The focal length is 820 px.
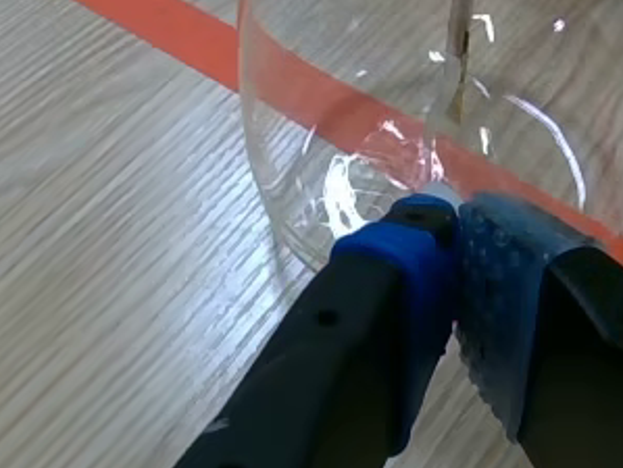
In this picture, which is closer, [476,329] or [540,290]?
[540,290]

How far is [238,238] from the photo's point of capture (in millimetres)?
208

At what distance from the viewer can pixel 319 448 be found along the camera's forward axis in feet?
0.243

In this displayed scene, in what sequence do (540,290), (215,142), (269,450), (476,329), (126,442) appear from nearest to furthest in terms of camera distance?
(269,450), (540,290), (476,329), (126,442), (215,142)

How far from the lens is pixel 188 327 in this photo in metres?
0.195

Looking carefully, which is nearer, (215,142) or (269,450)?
(269,450)

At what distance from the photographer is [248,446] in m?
0.073

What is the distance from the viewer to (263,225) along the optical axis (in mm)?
209

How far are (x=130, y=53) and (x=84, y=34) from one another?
0.058 ft

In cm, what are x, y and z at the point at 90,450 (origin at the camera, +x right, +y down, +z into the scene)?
(-4.6, 4.6, 18.1)

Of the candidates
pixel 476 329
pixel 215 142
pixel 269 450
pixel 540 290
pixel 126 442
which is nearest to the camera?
pixel 269 450

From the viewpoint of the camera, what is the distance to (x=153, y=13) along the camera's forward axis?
0.838ft

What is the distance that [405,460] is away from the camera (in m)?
0.174

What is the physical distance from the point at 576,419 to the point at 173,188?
144 millimetres

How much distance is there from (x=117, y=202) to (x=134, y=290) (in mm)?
27

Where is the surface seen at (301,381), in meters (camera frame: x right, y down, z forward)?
(-0.001, 0.014, 0.082)

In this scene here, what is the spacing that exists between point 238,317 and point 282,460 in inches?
4.94

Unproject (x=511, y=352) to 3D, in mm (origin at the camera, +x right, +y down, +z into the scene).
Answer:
(27, 16, 109)

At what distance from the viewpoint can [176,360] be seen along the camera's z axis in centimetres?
19.1

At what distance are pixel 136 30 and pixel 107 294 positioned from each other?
3.59 inches

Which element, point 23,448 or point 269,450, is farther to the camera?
point 23,448

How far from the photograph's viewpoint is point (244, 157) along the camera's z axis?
22.2cm

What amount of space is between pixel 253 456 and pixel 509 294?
0.163ft
